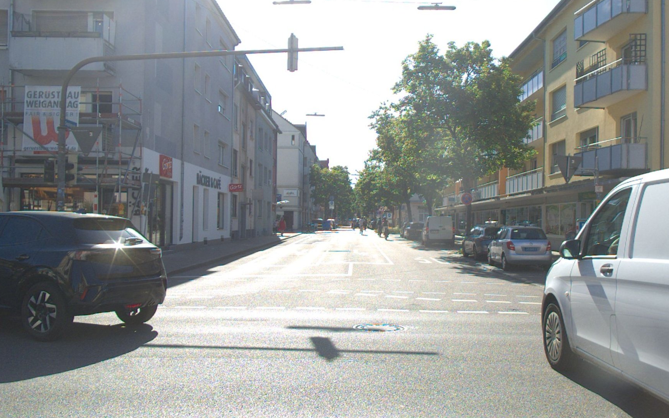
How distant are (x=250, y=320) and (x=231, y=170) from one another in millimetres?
30245

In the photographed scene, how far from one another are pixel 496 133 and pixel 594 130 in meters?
4.43

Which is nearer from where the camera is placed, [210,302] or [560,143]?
[210,302]

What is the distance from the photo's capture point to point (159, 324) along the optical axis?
346 inches

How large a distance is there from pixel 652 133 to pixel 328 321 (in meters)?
18.0

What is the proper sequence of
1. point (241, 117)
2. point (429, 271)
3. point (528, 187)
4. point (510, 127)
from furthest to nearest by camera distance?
point (241, 117)
point (528, 187)
point (510, 127)
point (429, 271)

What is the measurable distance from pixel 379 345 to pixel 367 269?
1258cm

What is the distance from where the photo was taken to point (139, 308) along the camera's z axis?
7670 mm

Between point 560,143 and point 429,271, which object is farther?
point 560,143

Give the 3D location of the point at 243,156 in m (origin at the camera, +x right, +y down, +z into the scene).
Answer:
(-6.43, -3.50, 44.04)

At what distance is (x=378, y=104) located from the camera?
6450 centimetres

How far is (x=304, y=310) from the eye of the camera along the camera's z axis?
10.5 meters

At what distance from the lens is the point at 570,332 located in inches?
239

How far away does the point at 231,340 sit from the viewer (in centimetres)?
779

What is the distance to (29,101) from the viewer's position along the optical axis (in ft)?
67.0

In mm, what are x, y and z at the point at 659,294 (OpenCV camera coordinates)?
(2251, 565, 4259)

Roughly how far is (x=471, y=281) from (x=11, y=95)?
1754 cm

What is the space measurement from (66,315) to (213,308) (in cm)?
353

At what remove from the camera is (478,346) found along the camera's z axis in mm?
7466

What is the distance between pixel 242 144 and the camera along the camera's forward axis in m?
44.7

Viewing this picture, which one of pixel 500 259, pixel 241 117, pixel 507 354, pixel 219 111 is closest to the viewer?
pixel 507 354

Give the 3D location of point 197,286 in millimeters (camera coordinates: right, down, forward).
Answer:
(-3333, 1813, 15254)

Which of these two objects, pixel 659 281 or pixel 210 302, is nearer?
pixel 659 281
